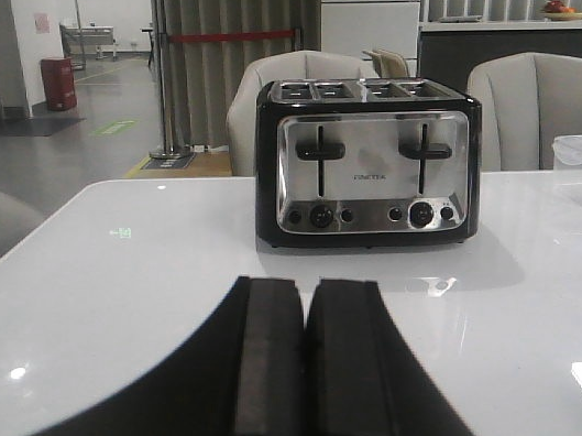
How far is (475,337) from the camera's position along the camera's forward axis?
464 mm

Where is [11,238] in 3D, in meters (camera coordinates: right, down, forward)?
(-0.360, 0.026, 0.716)

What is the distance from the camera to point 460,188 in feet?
1.993

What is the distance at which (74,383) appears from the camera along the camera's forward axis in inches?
16.74

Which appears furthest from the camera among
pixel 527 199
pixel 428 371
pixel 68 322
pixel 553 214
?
pixel 527 199

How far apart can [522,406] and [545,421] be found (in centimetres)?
1.7

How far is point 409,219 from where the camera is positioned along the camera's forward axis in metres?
0.613

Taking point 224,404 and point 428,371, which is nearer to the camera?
point 224,404

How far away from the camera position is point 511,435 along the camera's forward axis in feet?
1.180

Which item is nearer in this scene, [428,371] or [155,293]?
[428,371]

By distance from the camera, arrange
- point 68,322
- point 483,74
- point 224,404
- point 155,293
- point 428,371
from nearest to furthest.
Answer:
1. point 224,404
2. point 428,371
3. point 68,322
4. point 155,293
5. point 483,74

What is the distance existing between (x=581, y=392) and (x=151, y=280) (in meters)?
0.410

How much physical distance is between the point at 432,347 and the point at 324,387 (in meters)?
0.397

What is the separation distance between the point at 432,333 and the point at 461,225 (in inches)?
7.39

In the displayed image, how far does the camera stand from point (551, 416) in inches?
14.73

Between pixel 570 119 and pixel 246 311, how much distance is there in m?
1.480

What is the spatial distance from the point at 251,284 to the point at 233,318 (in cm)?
1.5

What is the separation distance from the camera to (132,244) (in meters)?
0.670

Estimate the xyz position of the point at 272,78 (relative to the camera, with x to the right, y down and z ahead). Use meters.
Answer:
(-0.053, -0.392, 1.505)

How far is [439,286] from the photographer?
1.803 ft

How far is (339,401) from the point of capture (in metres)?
0.078

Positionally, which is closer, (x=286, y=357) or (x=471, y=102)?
(x=286, y=357)

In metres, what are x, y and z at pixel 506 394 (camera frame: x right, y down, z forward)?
(0.157, 0.128, 0.397)
